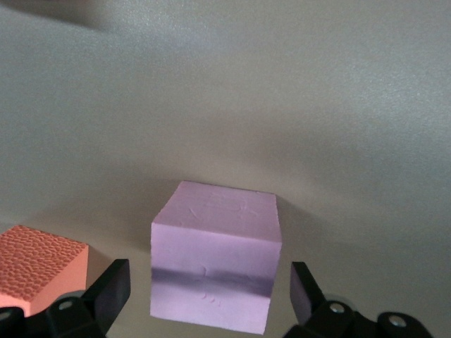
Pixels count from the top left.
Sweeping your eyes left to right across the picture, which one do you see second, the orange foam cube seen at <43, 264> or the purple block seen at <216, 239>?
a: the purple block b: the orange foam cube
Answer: a
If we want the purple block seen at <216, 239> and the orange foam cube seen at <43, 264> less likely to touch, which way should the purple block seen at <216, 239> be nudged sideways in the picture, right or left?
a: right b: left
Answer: a
